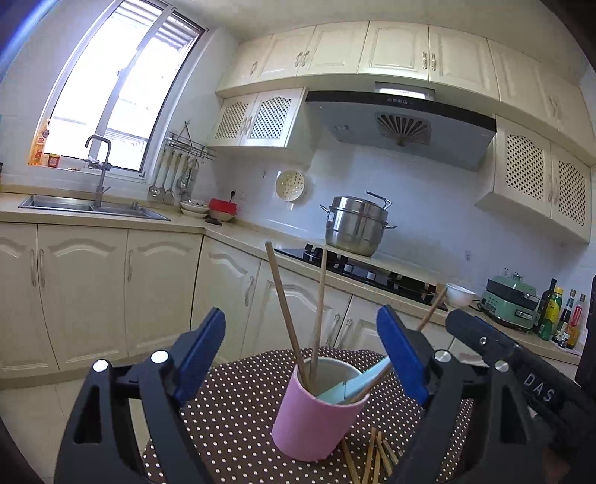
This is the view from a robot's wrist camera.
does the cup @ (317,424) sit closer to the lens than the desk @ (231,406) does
yes
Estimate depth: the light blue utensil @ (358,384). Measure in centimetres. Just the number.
19.2
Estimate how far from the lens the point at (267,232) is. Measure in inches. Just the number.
61.0
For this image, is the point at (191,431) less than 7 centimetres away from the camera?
no
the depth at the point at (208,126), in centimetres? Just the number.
143.0
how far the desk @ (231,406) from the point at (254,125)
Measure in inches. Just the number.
57.6
